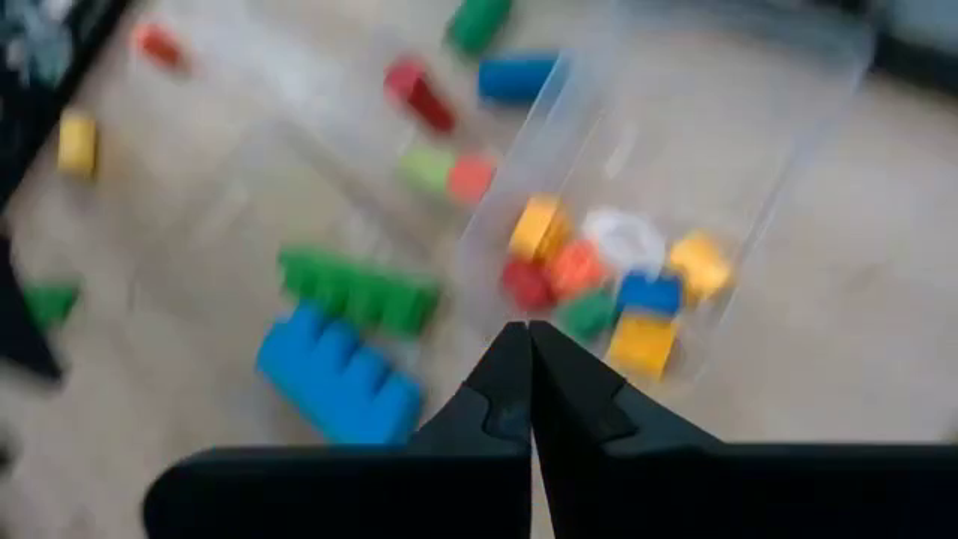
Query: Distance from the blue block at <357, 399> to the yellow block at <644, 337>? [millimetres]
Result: 192mm
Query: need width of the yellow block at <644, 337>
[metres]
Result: 0.032m
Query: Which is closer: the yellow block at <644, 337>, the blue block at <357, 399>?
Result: The yellow block
